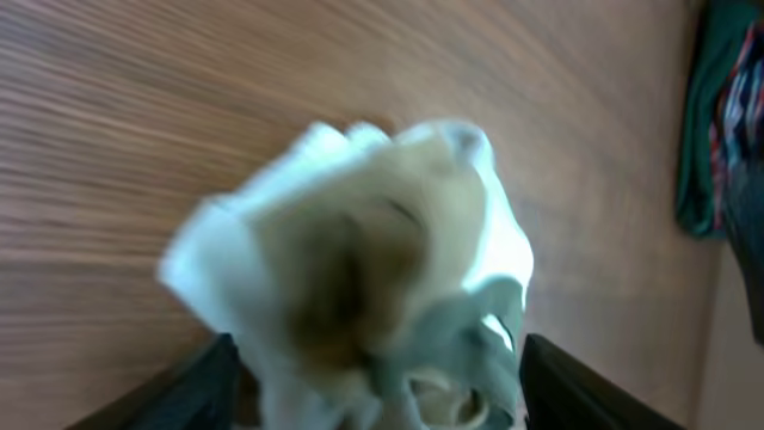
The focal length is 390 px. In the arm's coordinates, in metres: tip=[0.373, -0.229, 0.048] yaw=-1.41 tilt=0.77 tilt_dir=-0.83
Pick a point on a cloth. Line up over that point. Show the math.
Cloth: at (232, 269)
Where the gripper would land: (317, 320)
Gap right in the image ≈ -0.018 m
Gap up in the image ≈ 0.014 m
Image right, in the arm's axes = (cos(yaw), sin(yaw)) = (cos(-1.41), sin(-1.41)) = (0.160, -0.987)
Image up, in the arm's axes = (-sin(yaw), cos(yaw)) = (0.987, 0.160)
Move = gap right × image right + gap up × image up = -0.018 × (0.160, -0.987) + 0.014 × (0.987, 0.160) = (0.011, 0.020) m
Target = tip + move = (0.373, -0.229) + (0.011, 0.020) = (0.384, -0.209) m
Distance to move = √(0.011² + 0.020²) = 0.023 m
Lined up before moving (within 0.02 m)? 0.023 ≥ 0.02, so no
